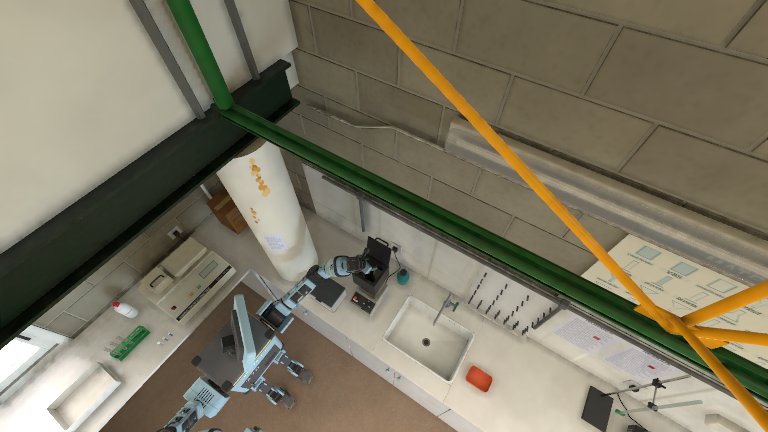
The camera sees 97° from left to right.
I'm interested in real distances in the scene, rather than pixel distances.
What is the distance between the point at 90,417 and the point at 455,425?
2275 mm

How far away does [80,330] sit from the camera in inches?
86.31

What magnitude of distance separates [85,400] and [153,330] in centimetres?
46.7

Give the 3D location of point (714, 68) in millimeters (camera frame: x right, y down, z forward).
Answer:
(736, -329, 757)

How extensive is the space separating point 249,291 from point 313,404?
48.68 inches

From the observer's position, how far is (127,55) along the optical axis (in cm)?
93.7

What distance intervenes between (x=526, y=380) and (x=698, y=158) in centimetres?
159.4

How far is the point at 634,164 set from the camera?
39.68 inches

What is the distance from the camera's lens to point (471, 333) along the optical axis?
7.153 ft

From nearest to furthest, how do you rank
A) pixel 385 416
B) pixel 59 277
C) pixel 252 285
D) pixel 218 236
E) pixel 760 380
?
pixel 760 380
pixel 59 277
pixel 218 236
pixel 385 416
pixel 252 285

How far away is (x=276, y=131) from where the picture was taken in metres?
1.12

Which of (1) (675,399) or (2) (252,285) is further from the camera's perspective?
(2) (252,285)

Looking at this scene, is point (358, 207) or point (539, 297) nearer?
point (539, 297)

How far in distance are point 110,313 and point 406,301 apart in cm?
197.1

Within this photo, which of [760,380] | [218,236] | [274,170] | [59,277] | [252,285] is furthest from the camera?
[252,285]

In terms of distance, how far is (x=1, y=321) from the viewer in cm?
96.4

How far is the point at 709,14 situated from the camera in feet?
2.30

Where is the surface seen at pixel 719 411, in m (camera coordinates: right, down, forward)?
(1.593, 0.928, 1.613)

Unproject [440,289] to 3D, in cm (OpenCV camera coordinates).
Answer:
(39.0, 50.7, 234.3)

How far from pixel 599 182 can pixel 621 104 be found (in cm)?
25.2

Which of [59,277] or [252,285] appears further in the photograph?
[252,285]

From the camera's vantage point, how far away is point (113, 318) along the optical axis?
223.8 centimetres

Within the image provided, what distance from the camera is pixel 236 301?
5.253 ft
